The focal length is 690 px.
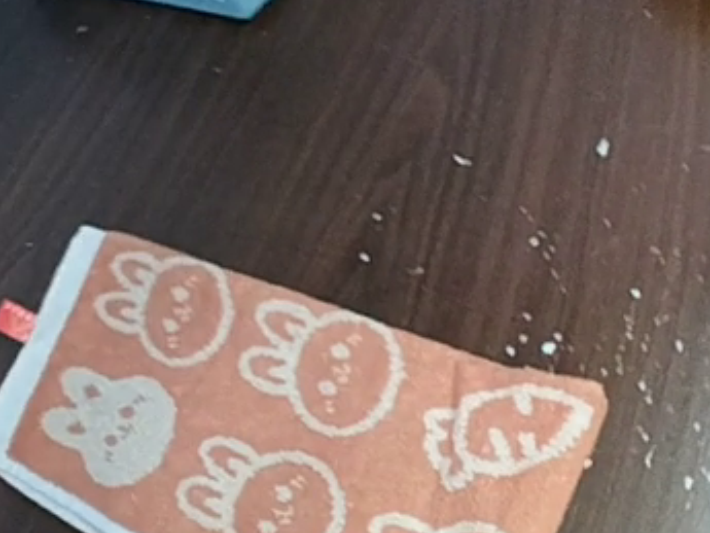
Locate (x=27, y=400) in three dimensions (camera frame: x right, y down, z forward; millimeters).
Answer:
(-146, 62, 284)

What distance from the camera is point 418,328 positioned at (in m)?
0.289

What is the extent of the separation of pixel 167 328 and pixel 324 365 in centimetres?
7.5

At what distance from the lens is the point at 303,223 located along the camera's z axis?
327 millimetres

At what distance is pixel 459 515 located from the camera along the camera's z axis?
229 mm

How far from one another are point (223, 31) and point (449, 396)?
0.275m

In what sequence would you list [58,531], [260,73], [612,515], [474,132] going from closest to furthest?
[612,515], [58,531], [474,132], [260,73]

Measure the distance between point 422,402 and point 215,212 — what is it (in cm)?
14.9

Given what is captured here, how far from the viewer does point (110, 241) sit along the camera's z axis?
31.2 centimetres

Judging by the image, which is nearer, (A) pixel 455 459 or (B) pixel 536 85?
(A) pixel 455 459

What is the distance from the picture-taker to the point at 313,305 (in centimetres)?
28.3

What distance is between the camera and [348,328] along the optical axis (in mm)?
276

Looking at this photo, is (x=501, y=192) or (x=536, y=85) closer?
(x=501, y=192)

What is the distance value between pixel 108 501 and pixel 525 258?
203 millimetres

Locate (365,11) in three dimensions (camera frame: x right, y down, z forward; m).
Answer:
(0.008, -0.151, 0.393)

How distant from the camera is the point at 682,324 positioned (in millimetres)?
265

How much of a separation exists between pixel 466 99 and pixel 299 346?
0.510 ft

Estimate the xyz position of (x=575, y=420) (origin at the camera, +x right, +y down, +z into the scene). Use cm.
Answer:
(7.7, 5.4, 23.0)

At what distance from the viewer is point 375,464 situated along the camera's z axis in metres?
0.252

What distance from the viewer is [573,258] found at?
11.40 inches

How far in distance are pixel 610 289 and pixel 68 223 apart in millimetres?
278

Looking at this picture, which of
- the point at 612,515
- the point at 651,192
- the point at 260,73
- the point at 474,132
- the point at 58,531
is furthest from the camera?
the point at 260,73

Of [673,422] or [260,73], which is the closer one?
[673,422]
